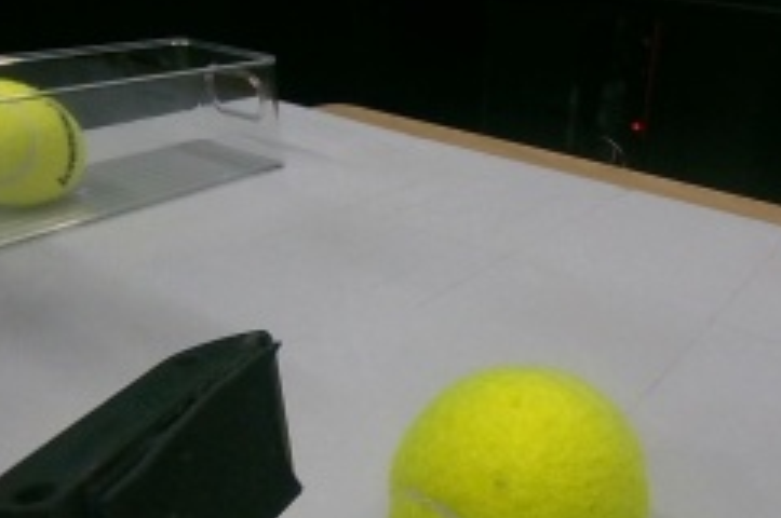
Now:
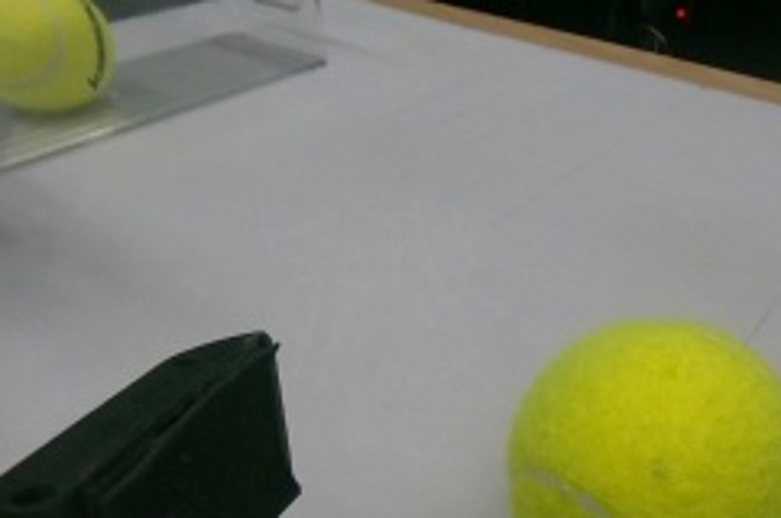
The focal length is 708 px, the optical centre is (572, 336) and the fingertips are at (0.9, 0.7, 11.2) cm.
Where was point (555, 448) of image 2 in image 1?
[420, 467]
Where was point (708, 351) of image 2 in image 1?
[550, 387]
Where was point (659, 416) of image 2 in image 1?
[503, 436]
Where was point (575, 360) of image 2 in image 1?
[443, 397]
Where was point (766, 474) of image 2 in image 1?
[592, 485]
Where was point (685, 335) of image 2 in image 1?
[536, 375]
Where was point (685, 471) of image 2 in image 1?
[521, 480]
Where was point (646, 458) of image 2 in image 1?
[489, 470]
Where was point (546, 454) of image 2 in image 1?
[412, 473]
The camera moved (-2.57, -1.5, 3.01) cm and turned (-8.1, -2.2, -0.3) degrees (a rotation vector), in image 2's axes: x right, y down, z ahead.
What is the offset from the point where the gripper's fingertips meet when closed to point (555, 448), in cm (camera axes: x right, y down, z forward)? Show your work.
Same point in image 1: (420, 467)
Lens distortion: small
With the camera's turn undone = (420, 467) rotated by (8.1, 2.2, 0.3) degrees = (450, 364)
Parallax in x = 450 − 555 = -105 px
Pixels from centre = 450 − 572 = -122 px
Depth = (focal length × move right − pixels from centre × move ahead) / parallax = (708 × (-2.57) − (-122) × 3.01) / (-105) = (-1819.56 − (-367.22)) / (-105) = -1452.34 / (-105) = 13.8 cm
Right of the camera = (x − centre x) × depth / focal length = (555 − 572) × 13.8 / 708 = -0.3 cm
Down from the camera = (y − centre y) × depth / focal length = (448 − 336) × 13.8 / 708 = 2.2 cm
From the fingertips = (right, down, depth) − fingertips = (-0.3, 2.2, 13.8) − (0.9, 0.7, 11.2) = (-1.2, 1.5, 2.6) cm
Would closing now pinch that exact spot? no
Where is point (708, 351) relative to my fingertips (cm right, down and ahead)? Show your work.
Same point in image 1: (550, 387)
Lens distortion: small
With the camera's turn undone = (550, 387) rotated by (8.1, 2.2, 0.3) degrees = (577, 287)
Parallax in x = 577 − 708 = -131 px
Pixels from centre = 577 − 572 = 5 px
Depth = (focal length × move right − pixels from centre × move ahead) / parallax = (708 × (-2.57) − 5 × 3.01) / (-131) = (-1819.56 − 15.05) / (-131) = -1834.61 / (-131) = 14.0 cm
Right of the camera = (x − centre x) × depth / focal length = (708 − 572) × 14.0 / 708 = 2.7 cm
Down from the camera = (y − centre y) × depth / focal length = (351 − 336) × 14.0 / 708 = 0.3 cm
From the fingertips = (right, down, depth) − fingertips = (2.7, 0.3, 14.0) − (0.9, 0.7, 11.2) = (1.8, -0.4, 2.8) cm
Would closing now pinch that exact spot? no
